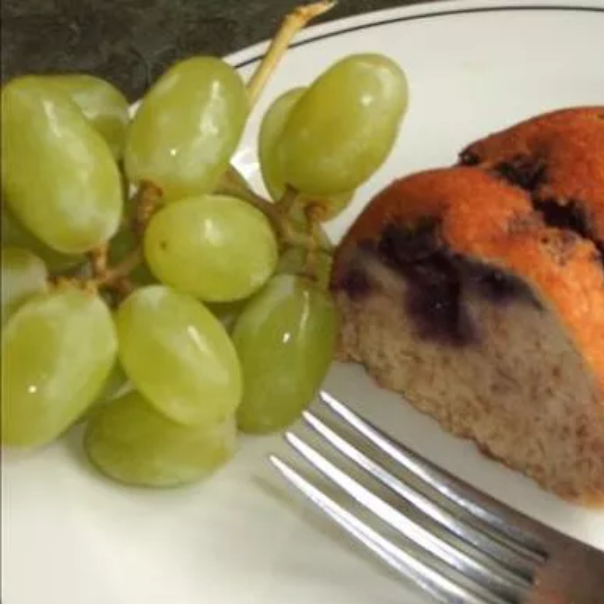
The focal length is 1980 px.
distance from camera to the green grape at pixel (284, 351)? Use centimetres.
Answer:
Around 32.6cm
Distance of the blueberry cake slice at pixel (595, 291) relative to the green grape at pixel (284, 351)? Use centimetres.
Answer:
Around 5.2cm
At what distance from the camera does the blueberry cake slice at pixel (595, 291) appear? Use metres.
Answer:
Around 0.321m
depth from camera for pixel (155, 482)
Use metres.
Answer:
Around 0.323m
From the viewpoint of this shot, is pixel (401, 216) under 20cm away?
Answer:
No
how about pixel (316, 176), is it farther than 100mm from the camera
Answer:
Yes
